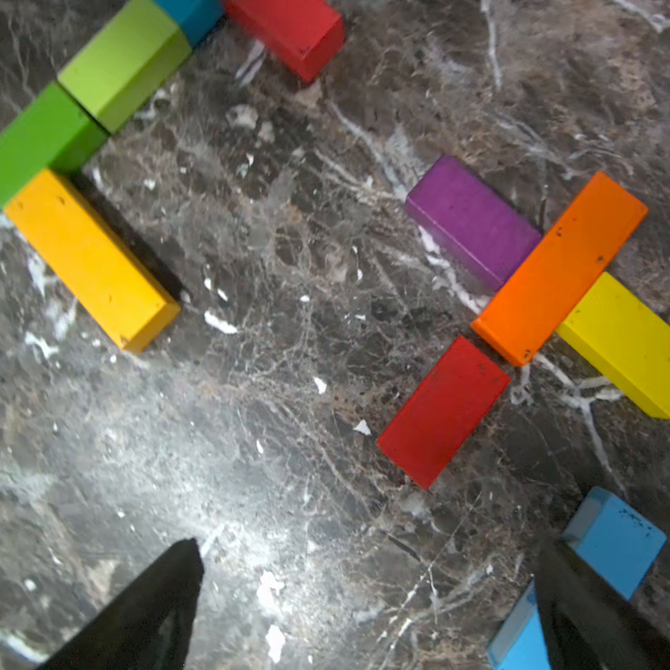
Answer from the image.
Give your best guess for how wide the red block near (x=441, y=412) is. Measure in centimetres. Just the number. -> 3.0
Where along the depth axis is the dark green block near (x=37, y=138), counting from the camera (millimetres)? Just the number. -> 185
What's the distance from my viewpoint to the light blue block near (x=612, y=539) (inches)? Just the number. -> 6.2
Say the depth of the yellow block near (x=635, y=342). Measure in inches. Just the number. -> 6.5
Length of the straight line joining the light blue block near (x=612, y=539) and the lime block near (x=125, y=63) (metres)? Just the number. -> 0.306
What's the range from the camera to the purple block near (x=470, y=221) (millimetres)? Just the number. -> 174
